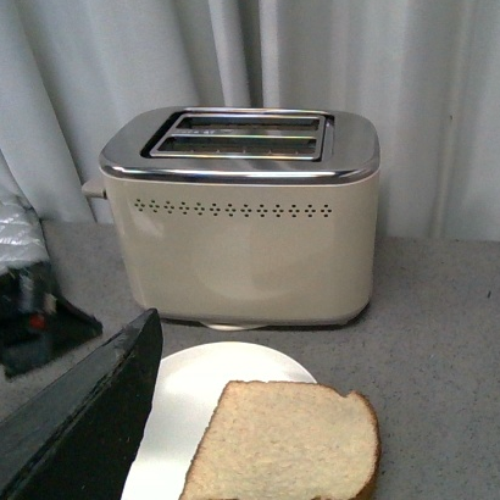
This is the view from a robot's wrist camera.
**Are the fingertips left or right of the toaster from this viewpoint?**
right

**The bread is the goal: which vertical direction on screen gets the toaster there?**
down

**which direction should the gripper slide sideways so it gets farther from the bread?**
right

